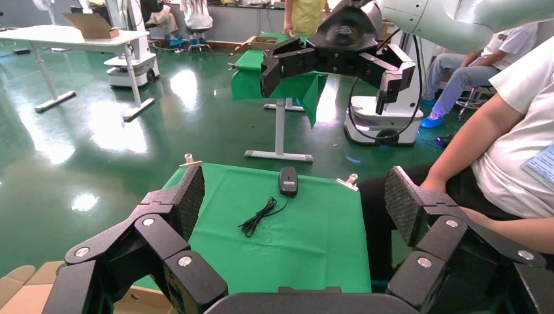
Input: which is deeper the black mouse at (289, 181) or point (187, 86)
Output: Point (187, 86).
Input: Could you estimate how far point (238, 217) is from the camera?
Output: 0.76m.
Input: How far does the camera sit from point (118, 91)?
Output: 3.17m.
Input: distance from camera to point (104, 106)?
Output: 2.82m.
